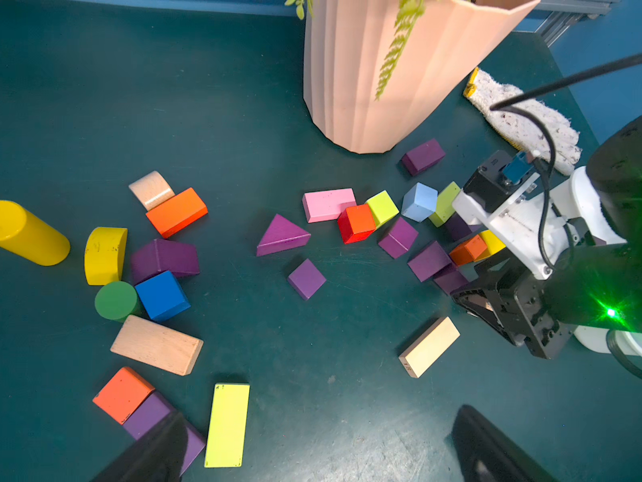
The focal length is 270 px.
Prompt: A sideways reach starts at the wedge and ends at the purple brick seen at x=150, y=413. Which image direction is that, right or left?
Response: left

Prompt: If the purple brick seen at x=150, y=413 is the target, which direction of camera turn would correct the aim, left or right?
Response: left

